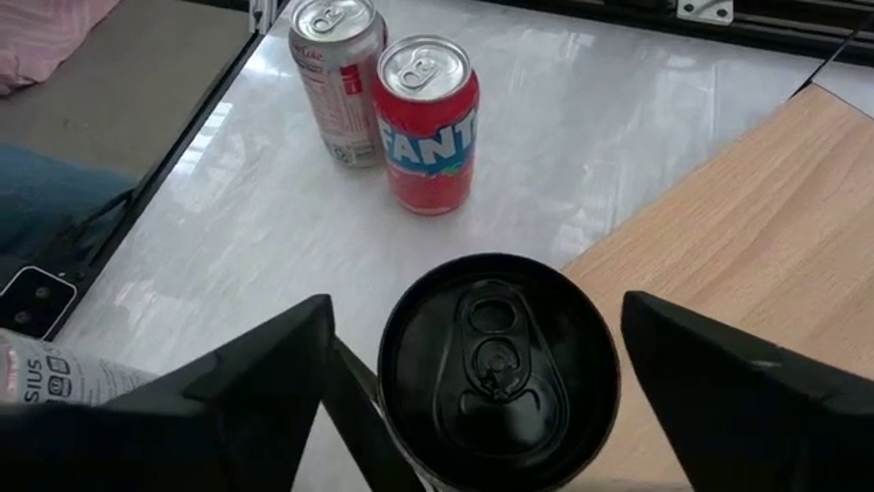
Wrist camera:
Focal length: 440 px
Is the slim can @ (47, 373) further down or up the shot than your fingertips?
down
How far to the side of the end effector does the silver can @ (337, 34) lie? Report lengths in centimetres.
6.9 left
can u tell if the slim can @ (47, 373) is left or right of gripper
left
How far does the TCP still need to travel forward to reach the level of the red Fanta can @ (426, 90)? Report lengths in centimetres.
16.3
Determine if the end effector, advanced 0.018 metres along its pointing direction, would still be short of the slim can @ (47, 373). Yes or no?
yes
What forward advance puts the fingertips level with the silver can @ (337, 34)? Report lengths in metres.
0.198
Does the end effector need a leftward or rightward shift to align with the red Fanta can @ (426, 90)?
left
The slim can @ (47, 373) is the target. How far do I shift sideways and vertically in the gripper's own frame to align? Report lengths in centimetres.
15.7 left, then 4.8 down
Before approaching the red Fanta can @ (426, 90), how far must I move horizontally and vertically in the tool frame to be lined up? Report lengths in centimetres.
1.5 left, then 4.9 up
